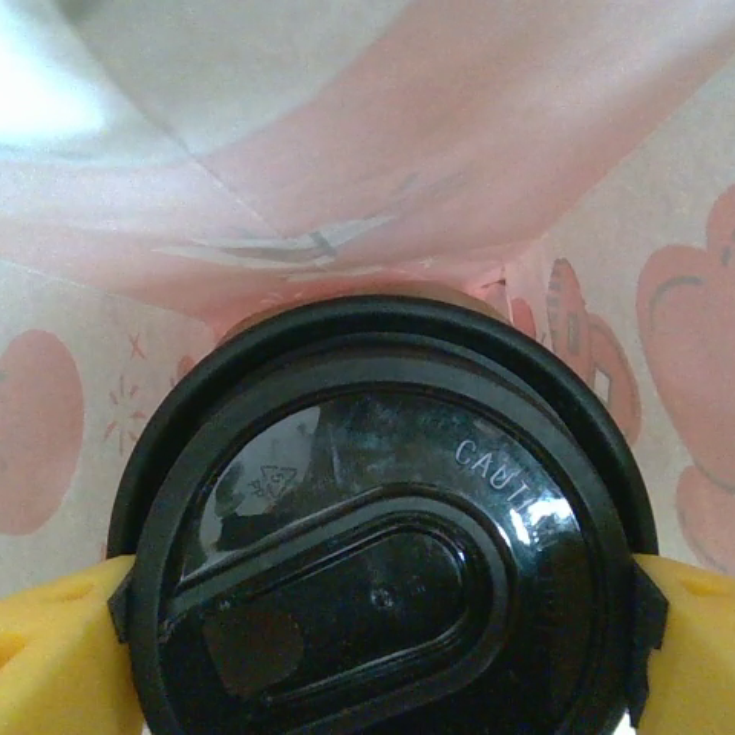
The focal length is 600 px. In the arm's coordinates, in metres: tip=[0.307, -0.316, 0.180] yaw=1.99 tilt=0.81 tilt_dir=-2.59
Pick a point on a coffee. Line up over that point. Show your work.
Coffee: pixel (377, 521)
Spot straight below the gripper: (387, 590)
Gap right in the picture ≈ 0.001 m
Gap up in the picture ≈ 0.009 m
Picture right, in the arm's axes = (cos(yaw), sin(yaw)) = (cos(1.99), sin(1.99)) = (-0.407, 0.913)
Picture up, in the arm's axes = (-sin(yaw), cos(yaw)) = (-0.913, -0.407)
Move = gap right * picture right + gap up * picture up = 0.001 * (-0.407, 0.913) + 0.009 * (-0.913, -0.407) = (-0.009, -0.003) m
Target = tip + move = (0.307, -0.316) + (-0.009, -0.003) = (0.298, -0.319) m
Distance to move = sqrt((-0.009)^2 + (-0.003)^2) = 0.009 m
Already lined up (within 0.02 m)? 0.009 < 0.02, so yes
